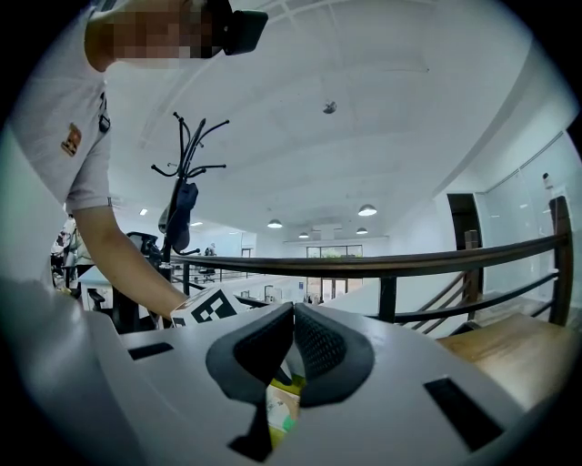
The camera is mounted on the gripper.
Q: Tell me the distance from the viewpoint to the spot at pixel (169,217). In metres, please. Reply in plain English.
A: The distance from the camera to the spot at pixel (169,217) is 0.49 m.
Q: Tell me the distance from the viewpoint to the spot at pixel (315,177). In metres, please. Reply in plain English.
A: The distance from the camera to the spot at pixel (315,177) is 4.24 m.
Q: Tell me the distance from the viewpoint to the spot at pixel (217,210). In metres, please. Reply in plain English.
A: The distance from the camera to the spot at pixel (217,210) is 5.71 m.
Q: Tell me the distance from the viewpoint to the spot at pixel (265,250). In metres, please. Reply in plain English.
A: The distance from the camera to the spot at pixel (265,250) is 6.41 m.
